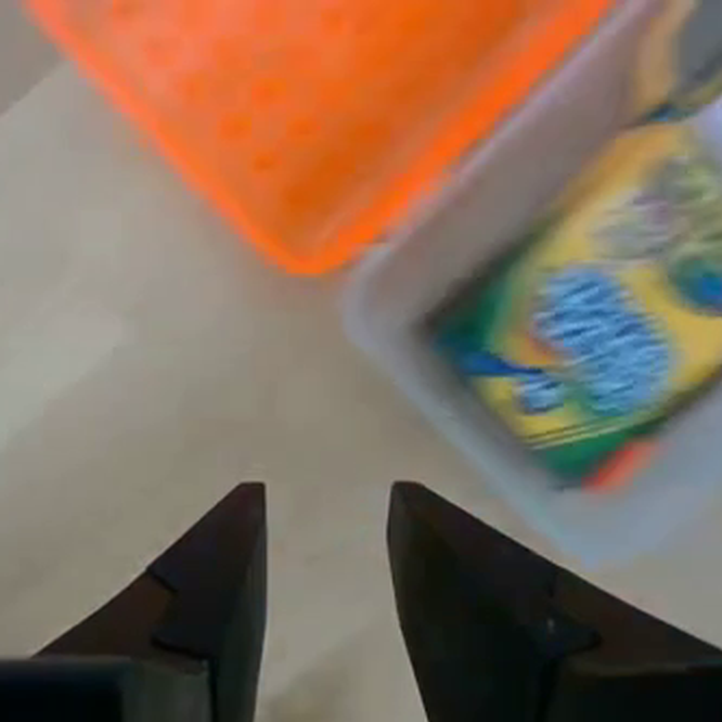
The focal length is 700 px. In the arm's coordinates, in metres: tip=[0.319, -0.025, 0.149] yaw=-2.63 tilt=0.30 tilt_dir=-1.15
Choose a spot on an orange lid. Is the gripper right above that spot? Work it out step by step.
Orange lid: pixel (311, 100)
Going straight down, the gripper lands at: (275, 429)
Offset right in the picture ≈ 0.013 m
Offset up in the picture ≈ 0.117 m
Picture right, in the arm's axes = (cos(yaw), sin(yaw)) = (cos(-2.63), sin(-2.63)) = (-0.872, -0.490)
Picture up, in the arm's axes = (-sin(yaw), cos(yaw)) = (0.490, -0.872)
Move = offset right × picture right + offset up × picture up = 0.013 × (-0.872, -0.490) + 0.117 × (0.490, -0.872) = (0.046, -0.108) m
Goal = tip + move = (0.319, -0.025) + (0.046, -0.108) = (0.365, -0.133) m
Distance to move = √(0.046² + (-0.108)²) = 0.117 m
Lined up (within 0.02 m)? 0.117 ≥ 0.02, so no
